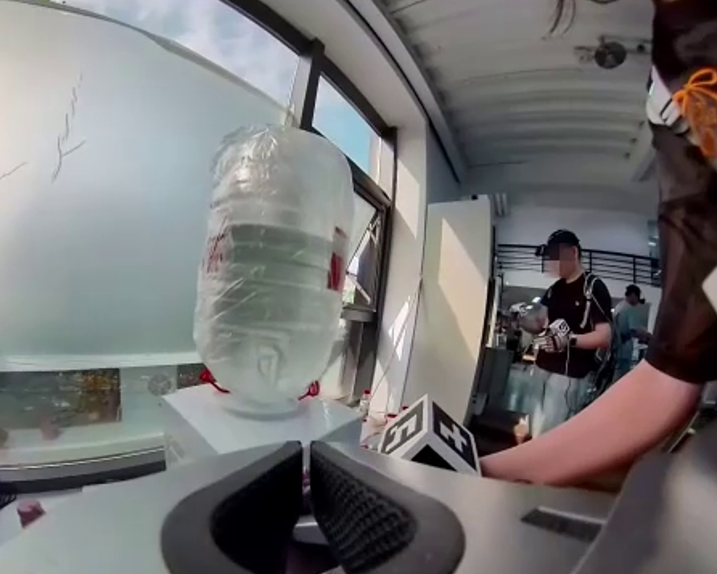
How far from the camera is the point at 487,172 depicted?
2.640 m

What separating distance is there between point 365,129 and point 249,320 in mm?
2014

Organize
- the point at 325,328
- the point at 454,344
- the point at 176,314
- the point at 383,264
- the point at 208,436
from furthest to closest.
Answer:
the point at 383,264
the point at 454,344
the point at 176,314
the point at 325,328
the point at 208,436

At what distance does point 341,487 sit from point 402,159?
2.105 metres

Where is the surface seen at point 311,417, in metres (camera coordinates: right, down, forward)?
(-0.076, 0.225, 0.376)

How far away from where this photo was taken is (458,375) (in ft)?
4.687

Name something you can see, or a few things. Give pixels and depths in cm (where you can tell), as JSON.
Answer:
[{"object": "dispenser", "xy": [253, 423], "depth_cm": 30.9}, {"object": "person", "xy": [571, 327]}]

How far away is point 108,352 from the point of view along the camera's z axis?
48.6cm

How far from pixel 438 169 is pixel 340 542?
234.8 cm

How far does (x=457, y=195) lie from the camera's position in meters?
2.703

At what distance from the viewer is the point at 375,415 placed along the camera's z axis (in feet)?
4.556

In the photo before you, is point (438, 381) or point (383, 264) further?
point (383, 264)

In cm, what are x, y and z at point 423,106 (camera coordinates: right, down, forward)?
(56.4, -142.9, 178.3)

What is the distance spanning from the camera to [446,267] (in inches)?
62.32

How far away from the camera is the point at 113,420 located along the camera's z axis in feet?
1.651

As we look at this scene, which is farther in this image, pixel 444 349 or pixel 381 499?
pixel 444 349

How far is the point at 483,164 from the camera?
104.06 inches

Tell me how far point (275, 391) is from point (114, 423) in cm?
82.7
